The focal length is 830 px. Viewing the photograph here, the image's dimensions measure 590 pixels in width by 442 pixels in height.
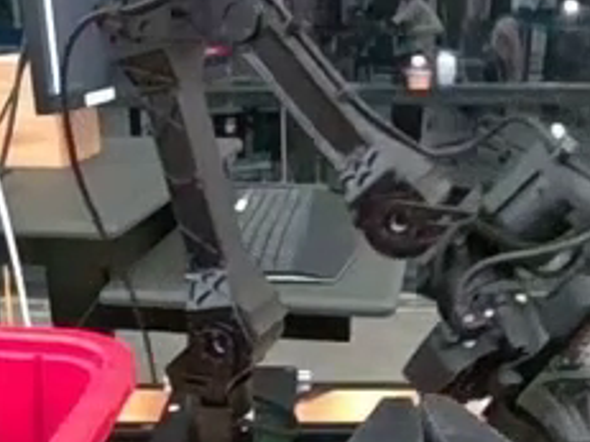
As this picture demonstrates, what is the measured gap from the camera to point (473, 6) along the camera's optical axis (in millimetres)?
3608

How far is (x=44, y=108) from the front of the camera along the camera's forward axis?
2.915ft

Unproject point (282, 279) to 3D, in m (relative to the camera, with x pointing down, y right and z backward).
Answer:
(0.071, -0.015, -0.985)

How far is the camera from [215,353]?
0.681 m

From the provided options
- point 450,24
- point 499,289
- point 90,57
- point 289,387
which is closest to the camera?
point 499,289

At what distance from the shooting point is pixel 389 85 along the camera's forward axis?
3.685 meters

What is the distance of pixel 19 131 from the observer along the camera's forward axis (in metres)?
1.262

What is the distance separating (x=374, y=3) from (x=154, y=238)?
8.949 ft

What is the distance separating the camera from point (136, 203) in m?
1.109

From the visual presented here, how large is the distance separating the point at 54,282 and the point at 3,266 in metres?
0.064

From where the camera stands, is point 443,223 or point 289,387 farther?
point 289,387

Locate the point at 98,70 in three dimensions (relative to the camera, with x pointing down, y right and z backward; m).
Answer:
(-0.170, -0.223, -0.970)

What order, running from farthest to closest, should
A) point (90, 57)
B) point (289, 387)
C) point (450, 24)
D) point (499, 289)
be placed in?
point (450, 24) → point (90, 57) → point (289, 387) → point (499, 289)

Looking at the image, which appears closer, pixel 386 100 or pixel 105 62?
pixel 105 62

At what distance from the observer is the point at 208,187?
26.25 inches

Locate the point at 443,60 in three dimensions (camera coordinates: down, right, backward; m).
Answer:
(-0.693, 0.647, -3.657)

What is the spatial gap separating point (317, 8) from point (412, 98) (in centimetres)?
55.8

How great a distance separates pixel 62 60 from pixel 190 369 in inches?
15.22

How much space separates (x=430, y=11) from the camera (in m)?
3.612

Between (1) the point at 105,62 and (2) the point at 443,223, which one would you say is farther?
(1) the point at 105,62

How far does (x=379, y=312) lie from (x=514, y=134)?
38.6 centimetres

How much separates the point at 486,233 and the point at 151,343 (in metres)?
0.543

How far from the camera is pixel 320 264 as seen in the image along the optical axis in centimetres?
103.2
